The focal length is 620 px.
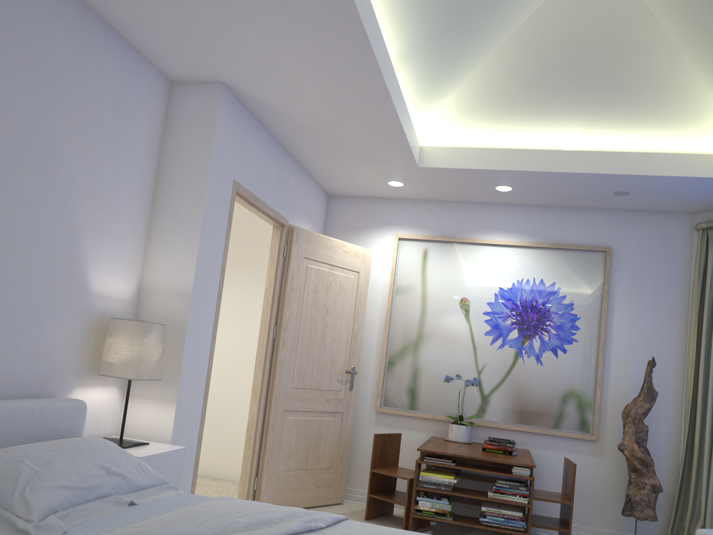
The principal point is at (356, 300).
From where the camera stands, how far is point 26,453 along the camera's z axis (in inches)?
80.4

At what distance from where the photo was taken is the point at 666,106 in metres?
3.82

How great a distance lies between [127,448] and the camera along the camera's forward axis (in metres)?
2.79

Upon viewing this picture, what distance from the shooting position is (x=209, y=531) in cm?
187

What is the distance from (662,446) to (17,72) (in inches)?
179

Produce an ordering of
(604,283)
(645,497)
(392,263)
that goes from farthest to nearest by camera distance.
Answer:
(392,263), (604,283), (645,497)

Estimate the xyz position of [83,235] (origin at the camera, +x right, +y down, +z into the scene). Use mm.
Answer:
(-1226, -295, 2774)

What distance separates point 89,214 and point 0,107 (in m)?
0.62

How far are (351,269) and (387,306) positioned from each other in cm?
46

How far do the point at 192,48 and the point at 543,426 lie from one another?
354cm

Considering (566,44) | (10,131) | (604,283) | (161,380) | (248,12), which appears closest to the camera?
(10,131)

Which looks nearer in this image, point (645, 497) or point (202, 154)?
point (202, 154)

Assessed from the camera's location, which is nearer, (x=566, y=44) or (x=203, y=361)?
(x=203, y=361)

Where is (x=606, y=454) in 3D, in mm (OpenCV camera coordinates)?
(1853, 1139, 4563)

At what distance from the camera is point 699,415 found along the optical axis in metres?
4.30

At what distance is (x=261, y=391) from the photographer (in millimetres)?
4263

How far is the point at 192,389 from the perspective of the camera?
326cm

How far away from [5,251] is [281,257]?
7.09 feet

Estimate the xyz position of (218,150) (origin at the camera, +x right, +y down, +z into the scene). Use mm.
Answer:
(-741, -803, 3304)

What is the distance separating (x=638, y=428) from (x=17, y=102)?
4.17 m

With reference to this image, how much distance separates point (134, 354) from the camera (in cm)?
282

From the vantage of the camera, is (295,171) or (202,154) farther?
(295,171)

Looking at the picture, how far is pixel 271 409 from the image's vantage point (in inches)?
168
